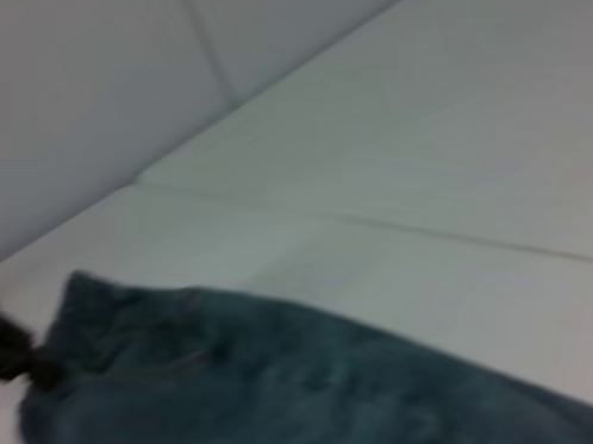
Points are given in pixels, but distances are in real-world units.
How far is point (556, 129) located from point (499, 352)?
27.4 cm.

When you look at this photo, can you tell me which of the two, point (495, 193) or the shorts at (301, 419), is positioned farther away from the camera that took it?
Point (495, 193).

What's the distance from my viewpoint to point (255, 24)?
100.0 cm.

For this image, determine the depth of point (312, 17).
105.9 cm.

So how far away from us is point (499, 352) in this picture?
39.8 cm.

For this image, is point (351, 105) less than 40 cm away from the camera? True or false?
False.

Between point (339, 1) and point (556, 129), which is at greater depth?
Point (339, 1).

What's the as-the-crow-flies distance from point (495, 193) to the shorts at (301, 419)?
24.7 cm.

